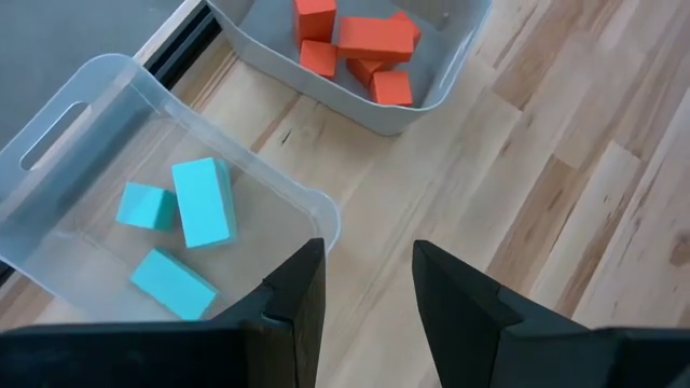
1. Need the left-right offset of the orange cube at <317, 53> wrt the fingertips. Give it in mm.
Left by 35 millimeters
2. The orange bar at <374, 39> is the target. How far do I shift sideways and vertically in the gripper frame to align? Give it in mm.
Right by 11 millimeters, then up by 79 millimeters
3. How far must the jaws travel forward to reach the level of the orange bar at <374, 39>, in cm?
20.7 centimeters
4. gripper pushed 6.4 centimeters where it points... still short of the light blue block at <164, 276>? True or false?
True
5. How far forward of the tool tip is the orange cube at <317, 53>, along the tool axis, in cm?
21.2 centimeters
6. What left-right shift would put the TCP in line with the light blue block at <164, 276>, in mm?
Left by 148 millimeters
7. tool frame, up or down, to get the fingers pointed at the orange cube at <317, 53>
Up
